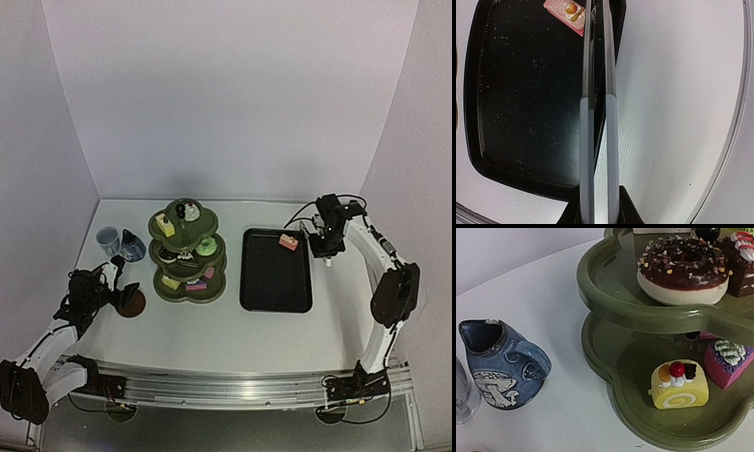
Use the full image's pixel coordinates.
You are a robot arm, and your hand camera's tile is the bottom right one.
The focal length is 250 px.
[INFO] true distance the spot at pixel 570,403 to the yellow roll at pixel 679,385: 128 mm.
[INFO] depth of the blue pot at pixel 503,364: 244 mm.
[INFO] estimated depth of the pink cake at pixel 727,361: 245 mm.
